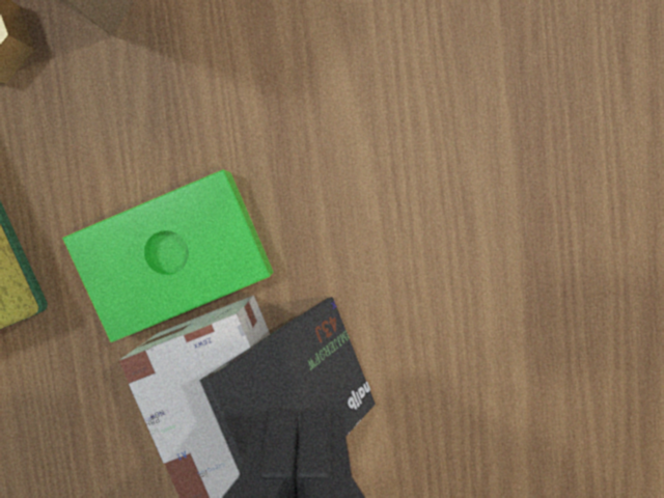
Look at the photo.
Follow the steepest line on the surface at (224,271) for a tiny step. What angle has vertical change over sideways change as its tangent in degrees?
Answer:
0 deg
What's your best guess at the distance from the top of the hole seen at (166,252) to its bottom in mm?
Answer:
7 millimeters
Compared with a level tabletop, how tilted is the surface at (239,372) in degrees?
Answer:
53 deg
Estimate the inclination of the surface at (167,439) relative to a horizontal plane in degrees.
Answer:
0 deg
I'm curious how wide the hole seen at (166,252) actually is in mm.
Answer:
18 millimeters
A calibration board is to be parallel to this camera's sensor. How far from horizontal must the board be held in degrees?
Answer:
4 deg
